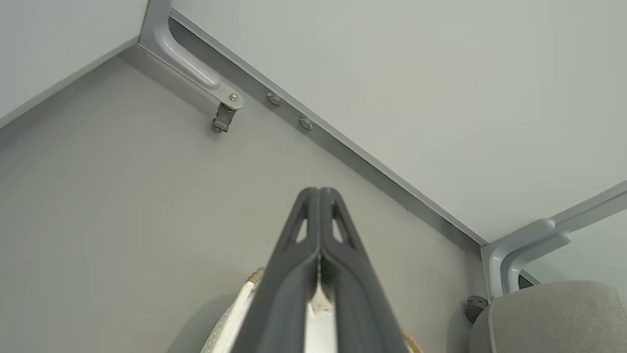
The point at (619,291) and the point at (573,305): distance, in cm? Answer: Around 8.4 cm.
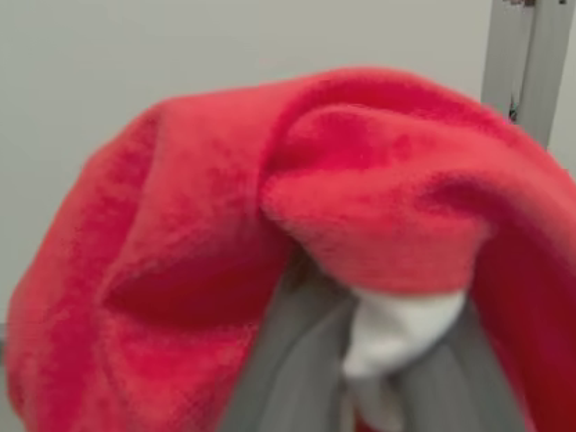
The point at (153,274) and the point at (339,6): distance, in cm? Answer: Around 58.7 cm.
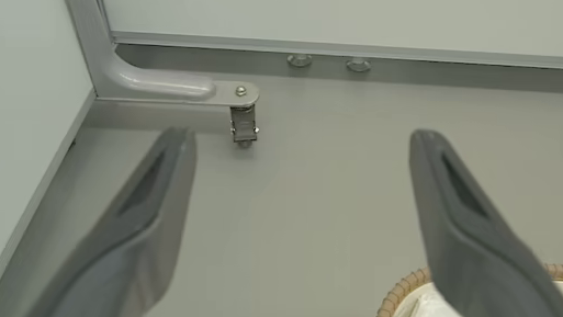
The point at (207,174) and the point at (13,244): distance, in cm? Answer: Around 24.0 cm.
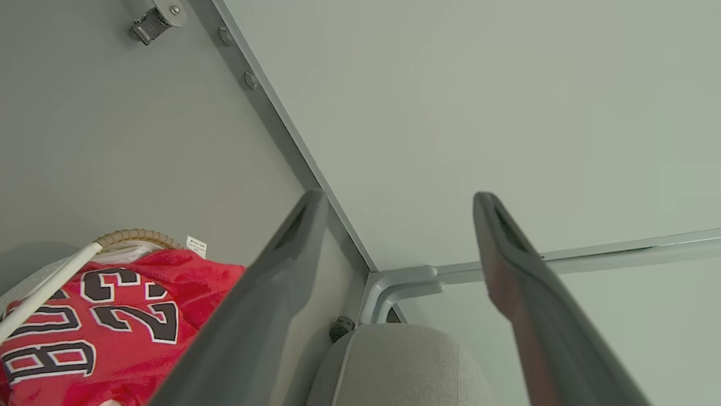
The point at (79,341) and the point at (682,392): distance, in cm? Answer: Around 144.2 cm.
